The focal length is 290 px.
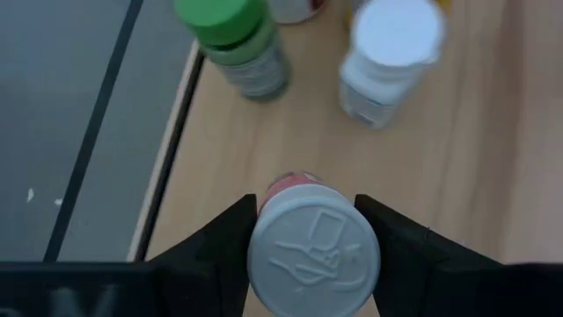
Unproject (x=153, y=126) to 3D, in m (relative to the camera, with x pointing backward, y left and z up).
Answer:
(-1.210, 0.554, 0.150)

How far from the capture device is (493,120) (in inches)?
9.12

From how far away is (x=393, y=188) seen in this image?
0.649 ft

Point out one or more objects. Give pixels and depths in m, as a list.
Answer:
- pink bottle (313, 251): 0.080 m

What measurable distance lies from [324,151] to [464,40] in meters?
0.166

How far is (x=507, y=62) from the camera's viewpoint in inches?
9.32

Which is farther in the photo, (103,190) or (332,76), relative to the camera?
(103,190)

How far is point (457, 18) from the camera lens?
0.825 ft

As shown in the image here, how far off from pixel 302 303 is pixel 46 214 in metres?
1.543

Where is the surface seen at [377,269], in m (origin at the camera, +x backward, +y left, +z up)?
(-0.079, -0.026, -0.030)

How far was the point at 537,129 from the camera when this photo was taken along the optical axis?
0.735 feet

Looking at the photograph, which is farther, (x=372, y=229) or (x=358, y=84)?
(x=358, y=84)

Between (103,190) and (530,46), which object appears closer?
(530,46)

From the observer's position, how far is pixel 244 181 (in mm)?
221

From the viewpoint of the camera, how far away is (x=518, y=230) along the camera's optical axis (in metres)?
0.216

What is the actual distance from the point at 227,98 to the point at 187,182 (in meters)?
0.076

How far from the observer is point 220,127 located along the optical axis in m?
0.232

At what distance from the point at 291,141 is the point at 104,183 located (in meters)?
1.254
